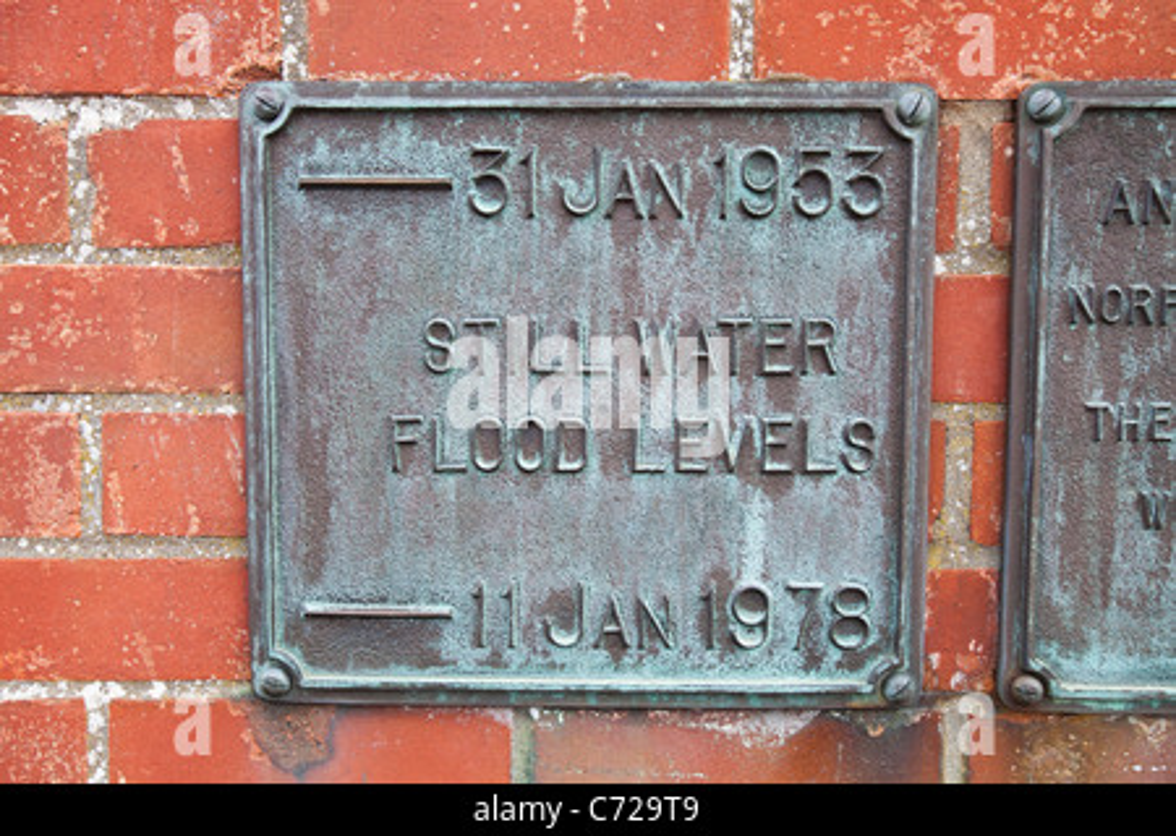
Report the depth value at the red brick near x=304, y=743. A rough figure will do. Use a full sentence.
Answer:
The red brick near x=304, y=743 has a depth from the camera of 68 centimetres.
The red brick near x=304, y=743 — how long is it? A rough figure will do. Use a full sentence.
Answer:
End to end, the red brick near x=304, y=743 spans about 22 centimetres.
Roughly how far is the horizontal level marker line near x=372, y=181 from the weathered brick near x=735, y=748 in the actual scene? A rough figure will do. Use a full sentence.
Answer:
The 3D distance between the horizontal level marker line near x=372, y=181 and the weathered brick near x=735, y=748 comes to 36 centimetres.
